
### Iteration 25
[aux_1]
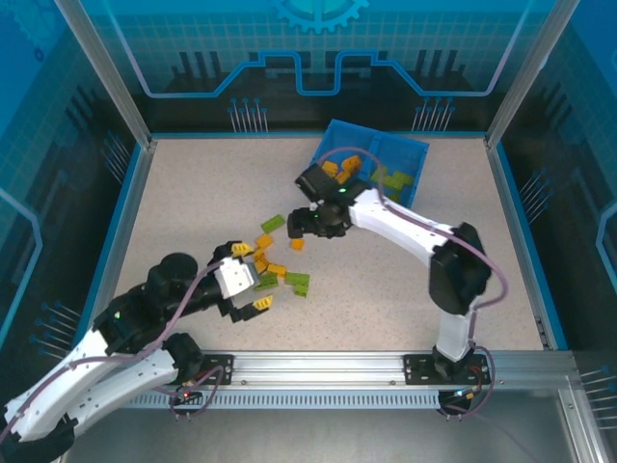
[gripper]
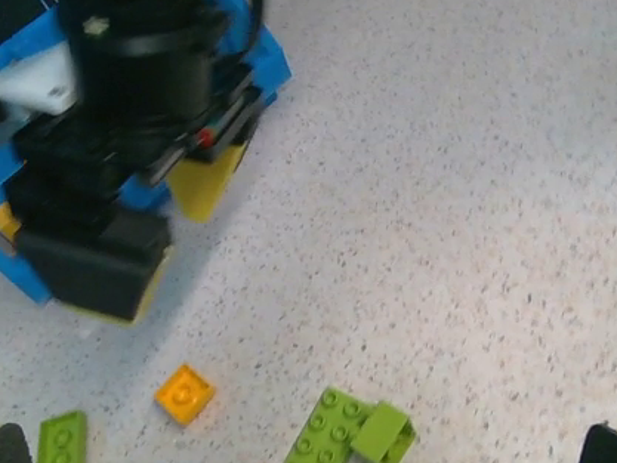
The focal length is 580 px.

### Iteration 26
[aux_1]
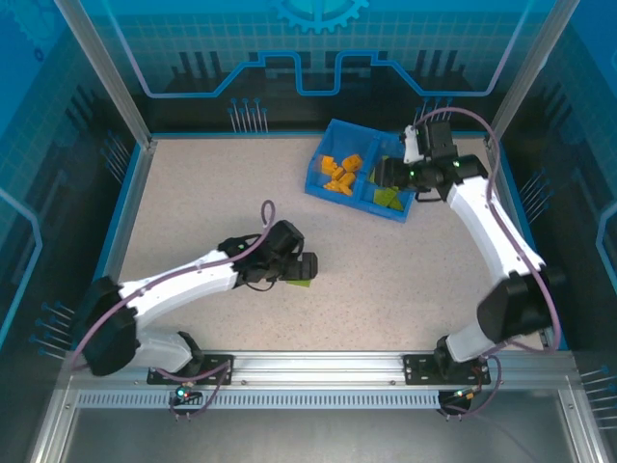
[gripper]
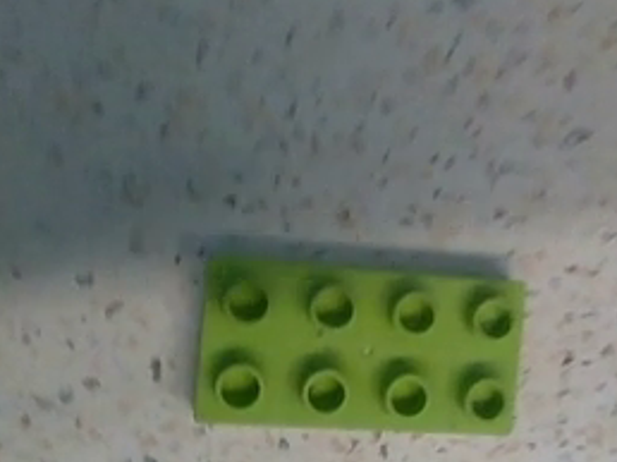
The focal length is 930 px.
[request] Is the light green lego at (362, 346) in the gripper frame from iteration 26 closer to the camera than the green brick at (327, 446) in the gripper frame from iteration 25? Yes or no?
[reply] Yes
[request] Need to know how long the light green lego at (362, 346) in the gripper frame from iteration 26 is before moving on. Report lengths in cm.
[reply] Approximately 6.3 cm
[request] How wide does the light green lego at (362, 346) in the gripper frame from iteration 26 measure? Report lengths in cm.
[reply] Approximately 3.2 cm
